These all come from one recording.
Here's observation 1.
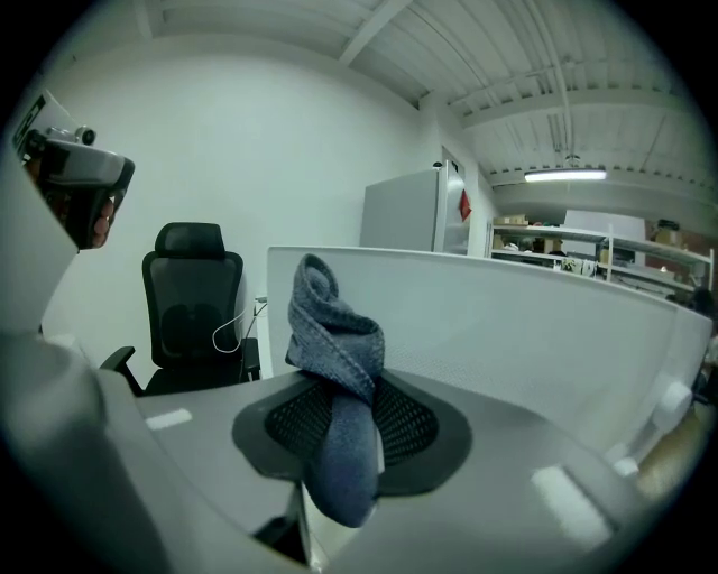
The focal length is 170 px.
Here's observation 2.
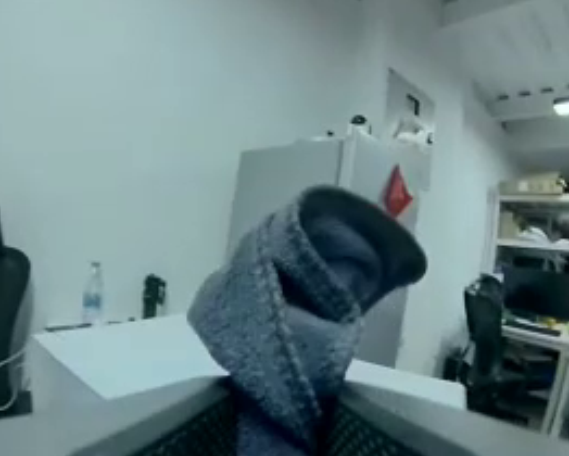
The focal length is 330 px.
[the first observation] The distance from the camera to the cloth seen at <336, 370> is 7.9 centimetres.
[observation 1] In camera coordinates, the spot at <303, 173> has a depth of 90.2 centimetres.
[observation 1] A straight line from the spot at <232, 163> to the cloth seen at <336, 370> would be 115.6 centimetres long.
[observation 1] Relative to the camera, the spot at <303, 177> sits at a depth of 90.9 centimetres.
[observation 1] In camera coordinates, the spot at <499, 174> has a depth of 219.0 centimetres.
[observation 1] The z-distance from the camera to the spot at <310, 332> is 8.7 centimetres.
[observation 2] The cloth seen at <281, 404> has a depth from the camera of 8.6 centimetres.
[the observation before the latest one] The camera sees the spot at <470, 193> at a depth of 156.2 centimetres.
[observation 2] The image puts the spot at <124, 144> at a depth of 112.7 centimetres.
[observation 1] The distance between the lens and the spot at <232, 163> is 68.5 centimetres.
